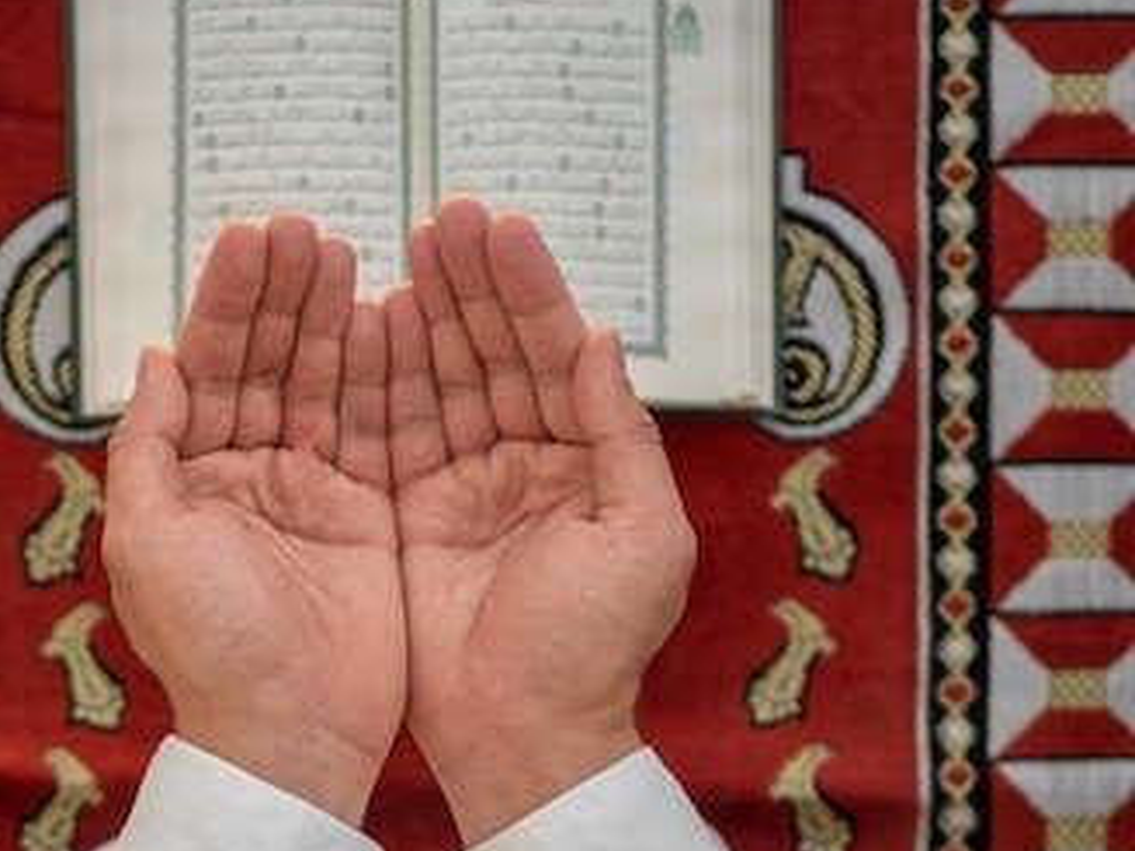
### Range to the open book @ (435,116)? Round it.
around 1.7 metres

